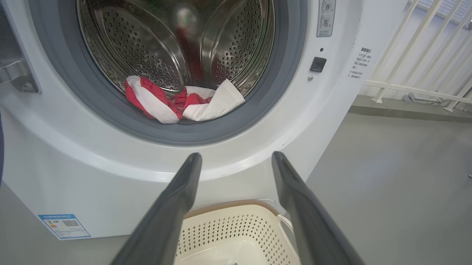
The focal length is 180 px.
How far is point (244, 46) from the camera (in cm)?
55.5
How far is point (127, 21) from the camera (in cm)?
47.6
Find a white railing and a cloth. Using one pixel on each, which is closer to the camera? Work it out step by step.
White railing: at (430, 73), depth ≈ 137.6 cm
Cloth: at (200, 104), depth ≈ 35.4 cm
Depths: 35.4 < 137.6
Closer: cloth
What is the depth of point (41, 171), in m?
0.273
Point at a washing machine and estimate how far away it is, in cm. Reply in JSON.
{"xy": [96, 156], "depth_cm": 29.3}
